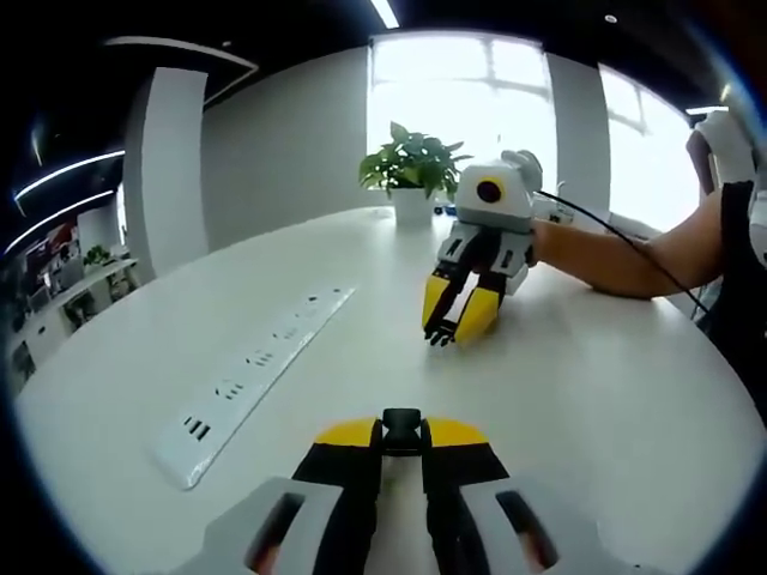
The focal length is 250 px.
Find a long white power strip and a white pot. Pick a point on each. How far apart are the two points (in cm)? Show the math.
Long white power strip: pixel (243, 392), depth ≈ 15.7 cm
White pot: pixel (414, 210), depth ≈ 81.0 cm
Difference across the image ≈ 41.2 cm
Depth difference = 81.0 - 15.7 = 65.3 cm
Total distance = √(difference across the image² + depth difference²) = √(41.2² + 65.3²) = 77.2 cm
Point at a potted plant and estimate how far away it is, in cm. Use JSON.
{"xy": [414, 167], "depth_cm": 67.6}
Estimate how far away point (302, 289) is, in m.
0.333
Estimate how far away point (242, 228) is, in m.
2.266
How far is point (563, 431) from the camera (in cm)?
11.8
